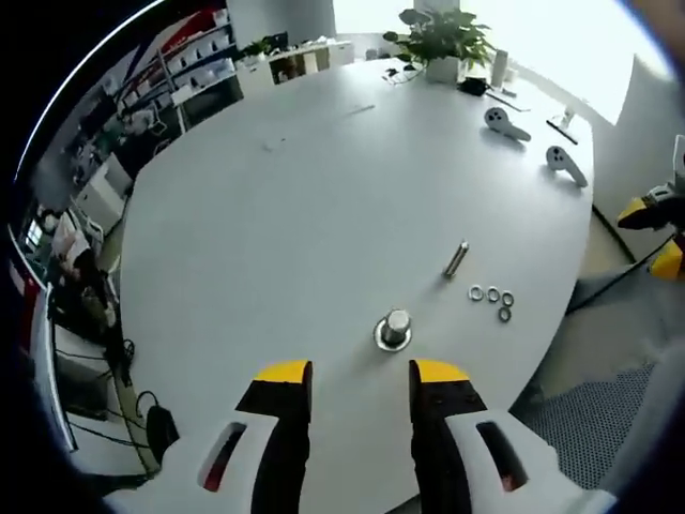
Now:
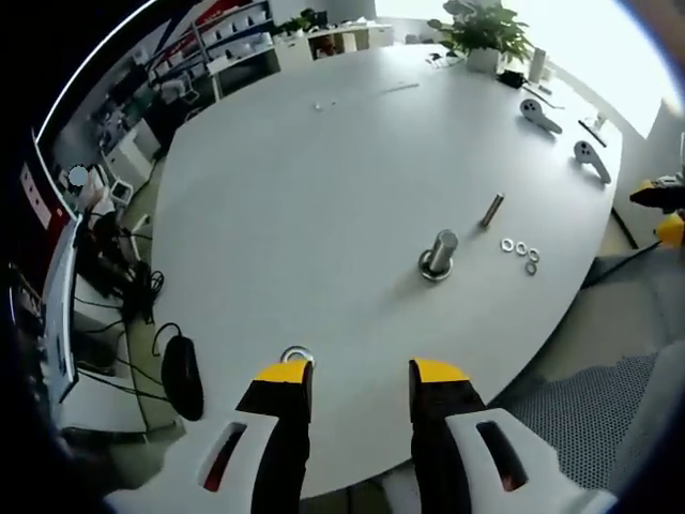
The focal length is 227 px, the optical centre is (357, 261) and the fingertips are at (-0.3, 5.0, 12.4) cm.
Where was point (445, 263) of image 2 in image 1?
[402, 336]
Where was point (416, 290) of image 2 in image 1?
[375, 361]
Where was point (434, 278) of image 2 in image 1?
[392, 349]
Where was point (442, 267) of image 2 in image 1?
[399, 339]
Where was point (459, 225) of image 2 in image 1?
[421, 277]
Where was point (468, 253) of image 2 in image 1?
[432, 308]
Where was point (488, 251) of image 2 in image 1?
[455, 302]
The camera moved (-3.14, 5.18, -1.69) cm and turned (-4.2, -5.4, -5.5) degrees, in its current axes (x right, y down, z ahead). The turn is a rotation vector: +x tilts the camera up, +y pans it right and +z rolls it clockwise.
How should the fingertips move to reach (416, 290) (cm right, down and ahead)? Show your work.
Same point in image 1: (375, 361)
Lens distortion: too large to triangulate
Depth ≈ 22.7 cm
Right of the camera ≈ 6.2 cm
Down from the camera ≈ 3.0 cm
Offset = (right, down, depth) - fingertips = (6.2, 3.0, 22.7) - (-0.3, 5.0, 12.4) = (6.5, -2.0, 10.3) cm
Between the fingers? no
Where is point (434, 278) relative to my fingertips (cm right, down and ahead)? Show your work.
Same point in image 1: (392, 349)
Lens distortion: small
With the camera's turn undone = (392, 349) rotated by (4.2, 5.4, 5.5) degrees = (405, 336)
Shift in y = 336 - 278 = 58 px
Pixels from centre = 336 - 261 = 75 px
Depth = (focal length · move down - pixels from centre · move ahead) / shift = (227 · 5.18 - 75 · (-1.69)) / 58 = (1175.86 - (-126.75)) / 58 = 1302.61 / 58 = 22.5 cm
Right of the camera ≈ 8.0 cm
Down from the camera ≈ 1.8 cm
Offset = (right, down, depth) - fingertips = (8.0, 1.8, 22.5) - (-0.3, 5.0, 12.4) = (8.3, -3.2, 10.1) cm
Between the fingers? no
